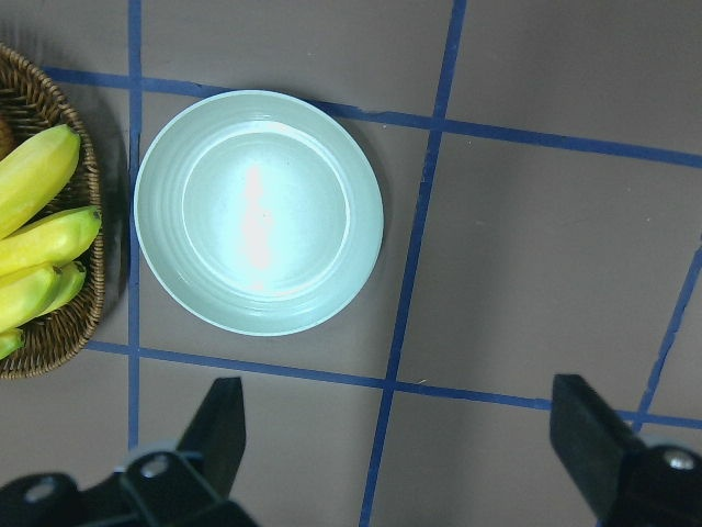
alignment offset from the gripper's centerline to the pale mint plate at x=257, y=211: left: 10.1 cm, up: 2.5 cm
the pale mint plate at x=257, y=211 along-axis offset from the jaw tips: 27.0 cm
